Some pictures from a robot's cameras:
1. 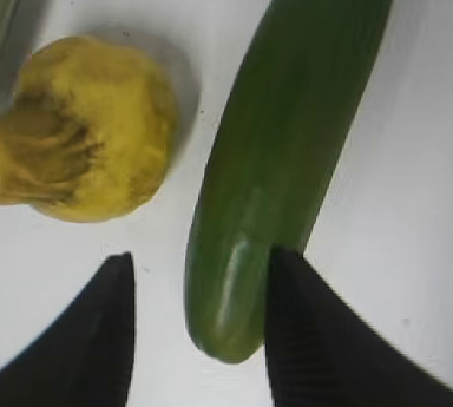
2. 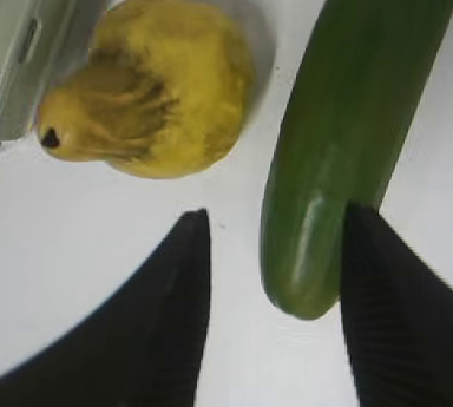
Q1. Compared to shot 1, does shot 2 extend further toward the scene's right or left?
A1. left

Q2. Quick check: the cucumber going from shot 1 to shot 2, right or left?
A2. right

